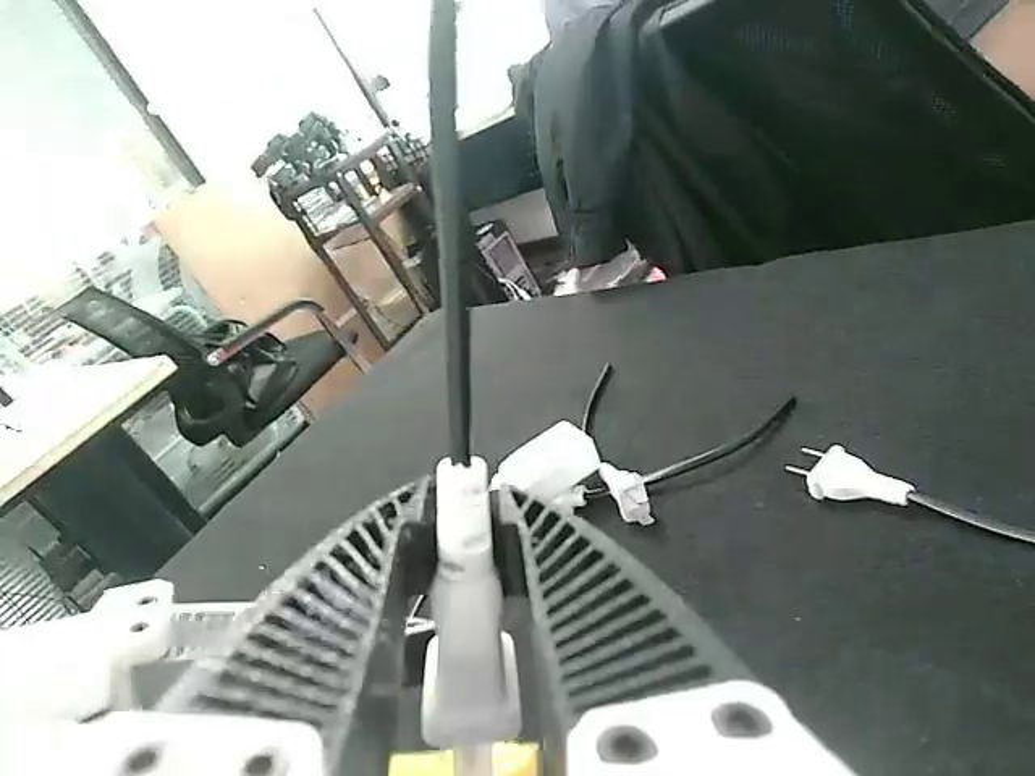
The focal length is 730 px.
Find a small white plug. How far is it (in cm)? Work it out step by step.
Position in the image: (843, 477)
Endpoints: (838, 500), (860, 460)
Apparent size = √((860 − 838)² + (500 − 460)²) = 46 px
Physical size ≈ 2.2 cm
Depth = focal length × physical size ÷ apparent size = 730 × 2.2 ÷ 46 = 34.9 cm
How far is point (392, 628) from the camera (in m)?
0.100
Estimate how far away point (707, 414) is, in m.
0.434
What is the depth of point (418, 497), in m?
0.120
